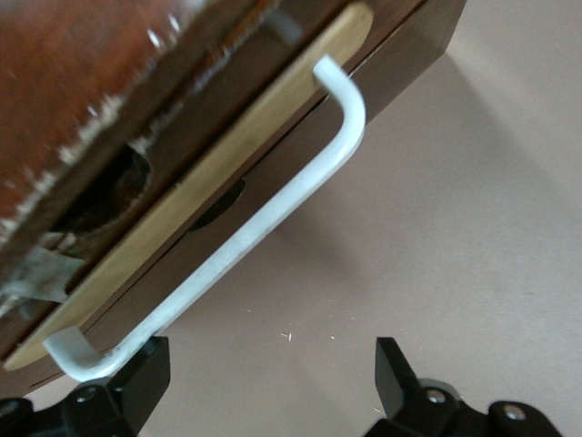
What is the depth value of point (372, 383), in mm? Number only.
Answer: 275
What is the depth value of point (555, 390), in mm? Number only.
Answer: 245
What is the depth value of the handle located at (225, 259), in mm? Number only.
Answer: 122
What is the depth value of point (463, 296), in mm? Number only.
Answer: 257
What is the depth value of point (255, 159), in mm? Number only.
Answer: 154
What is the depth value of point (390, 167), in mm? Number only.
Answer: 267
